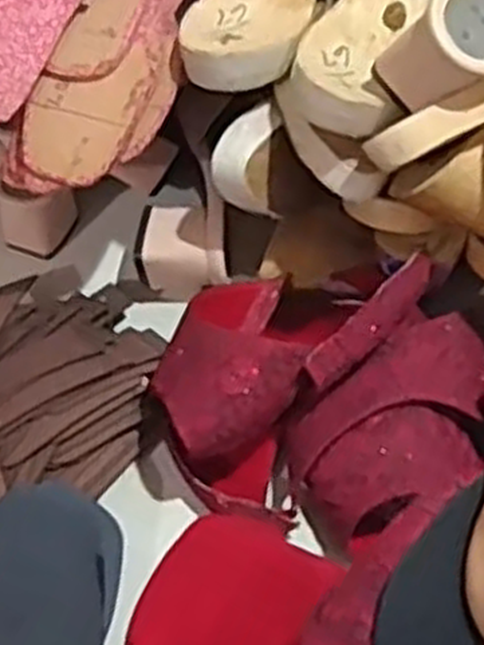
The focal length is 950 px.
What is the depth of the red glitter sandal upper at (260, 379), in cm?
60.6
